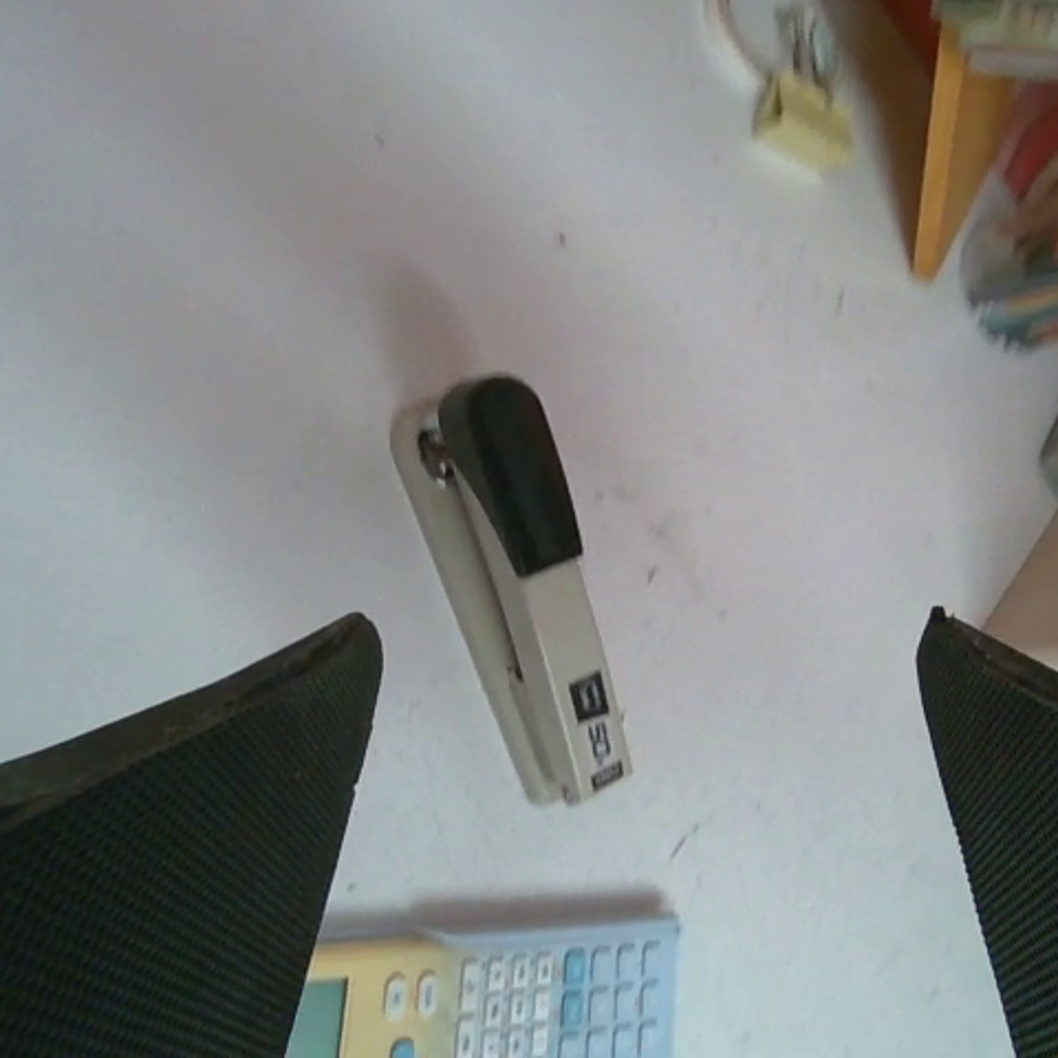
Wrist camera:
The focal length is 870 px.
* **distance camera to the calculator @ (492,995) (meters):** 0.278
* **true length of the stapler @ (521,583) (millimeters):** 143
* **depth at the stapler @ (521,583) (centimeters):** 27.5
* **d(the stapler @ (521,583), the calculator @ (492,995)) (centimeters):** 13.4
